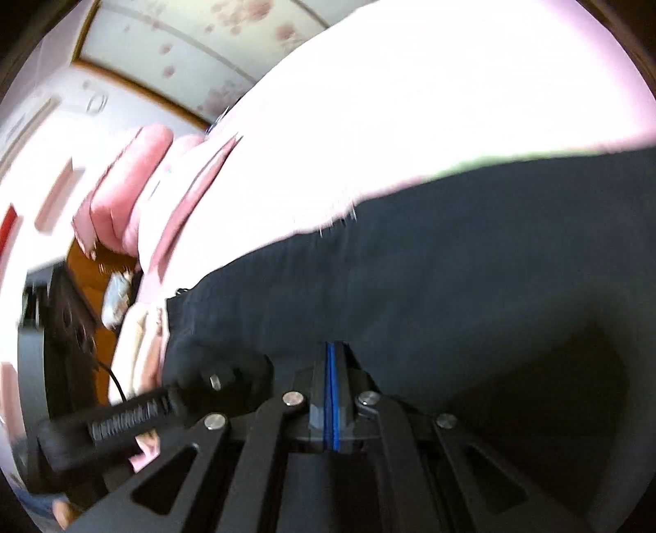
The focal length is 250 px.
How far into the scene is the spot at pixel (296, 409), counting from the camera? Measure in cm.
8.1 cm
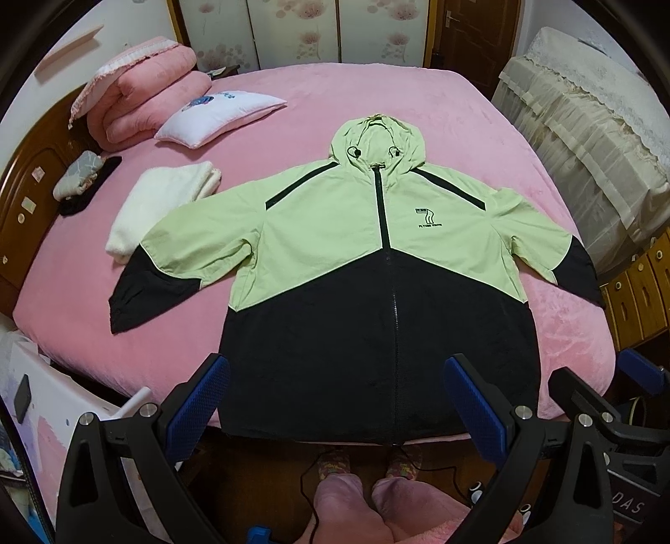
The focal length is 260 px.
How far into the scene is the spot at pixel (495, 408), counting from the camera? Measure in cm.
6.5 cm
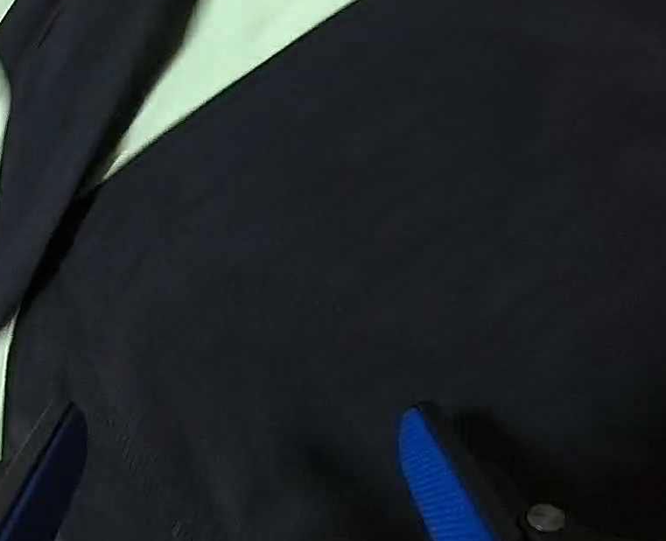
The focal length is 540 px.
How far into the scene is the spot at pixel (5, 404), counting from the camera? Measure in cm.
25.5 cm
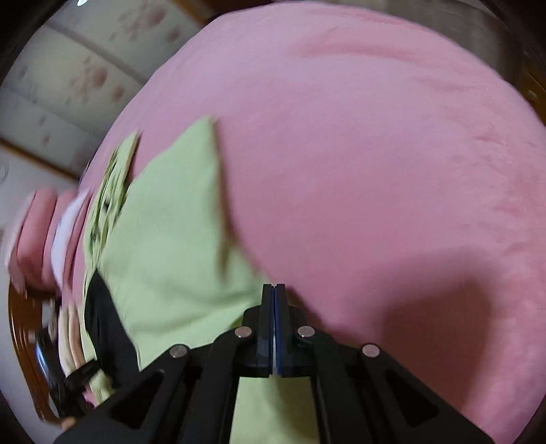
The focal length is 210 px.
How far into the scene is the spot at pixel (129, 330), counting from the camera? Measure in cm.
18.3 cm
